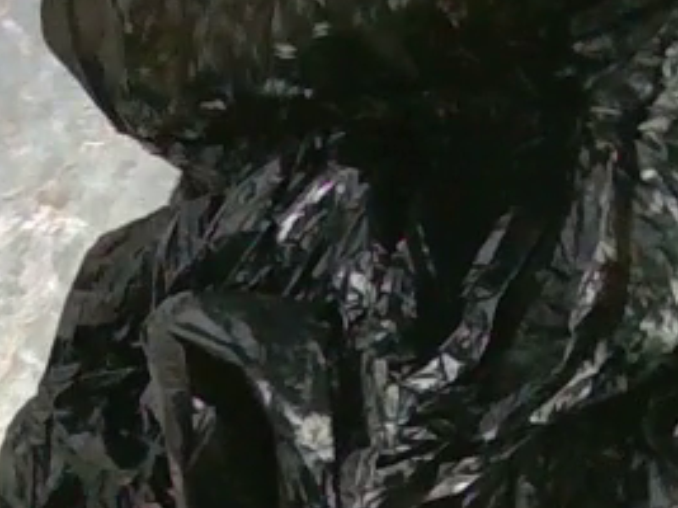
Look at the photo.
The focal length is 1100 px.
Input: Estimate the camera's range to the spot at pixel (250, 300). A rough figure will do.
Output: 123 mm.
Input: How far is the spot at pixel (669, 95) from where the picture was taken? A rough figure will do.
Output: 119 mm.
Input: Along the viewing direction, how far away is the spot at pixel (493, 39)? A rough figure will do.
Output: 124 mm.
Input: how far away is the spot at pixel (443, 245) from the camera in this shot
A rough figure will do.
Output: 128 mm.
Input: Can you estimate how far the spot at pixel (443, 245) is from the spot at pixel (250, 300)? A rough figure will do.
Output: 23 mm.
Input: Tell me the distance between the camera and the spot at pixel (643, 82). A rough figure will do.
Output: 119 mm.
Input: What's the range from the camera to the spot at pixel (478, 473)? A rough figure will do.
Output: 126 mm.
